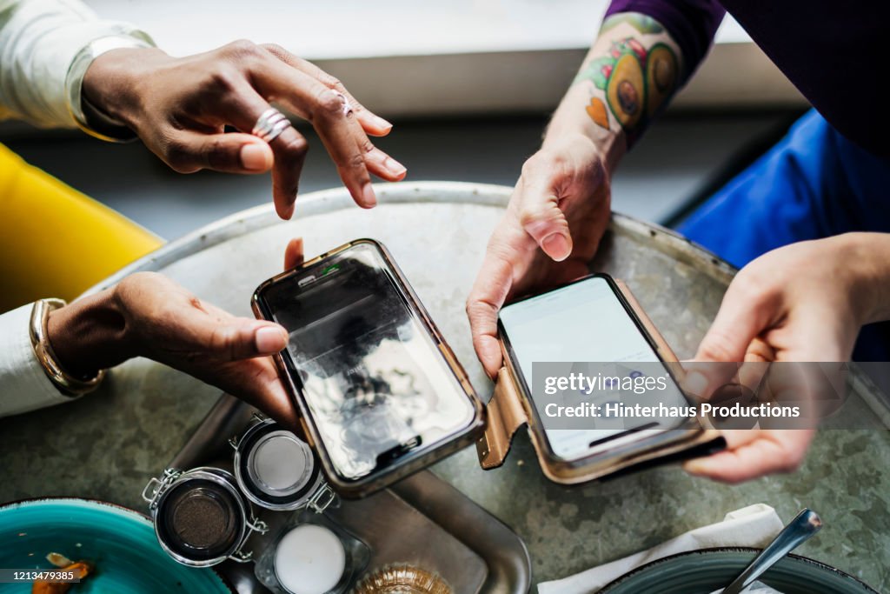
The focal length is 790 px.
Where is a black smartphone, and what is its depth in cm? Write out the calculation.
Position in the image: (368, 368)
Edges: (313, 259), (418, 468)
Span in pixels = sqrt((418 - 313)^2 + (468 - 259)^2) = 234 px
Actual span ≈ 13.2 cm
Depth = focal length * actual span / span in pixels = 790 * 13.2 / 234 = 44.6 cm
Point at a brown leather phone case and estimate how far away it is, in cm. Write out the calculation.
Position in the image: (594, 465)
Edges: (485, 430), (714, 430)
Span in pixels = 714 - 485 = 229 px
Actual span ≈ 11.9 cm
Depth = focal length * actual span / span in pixels = 790 * 11.9 / 229 = 41.1 cm
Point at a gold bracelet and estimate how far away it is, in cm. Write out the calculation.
Position in the image: (49, 357)
Edges: (34, 303), (78, 396)
Span in pixels = sqrt((78 - 34)^2 + (396 - 303)^2) = 103 px
Actual span ≈ 6.4 cm
Depth = focal length * actual span / span in pixels = 790 * 6.4 / 103 = 49.1 cm
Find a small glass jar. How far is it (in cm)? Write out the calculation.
Position in the image: (201, 516)
Edges: (148, 483), (250, 554)
Span in pixels = sqrt((250 - 148)^2 + (554 - 483)^2) = 124 px
Actual span ≈ 7.2 cm
Depth = focal length * actual span / span in pixels = 790 * 7.2 / 124 = 45.9 cm
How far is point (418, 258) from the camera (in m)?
0.559
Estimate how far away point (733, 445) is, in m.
0.420
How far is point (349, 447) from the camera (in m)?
0.424
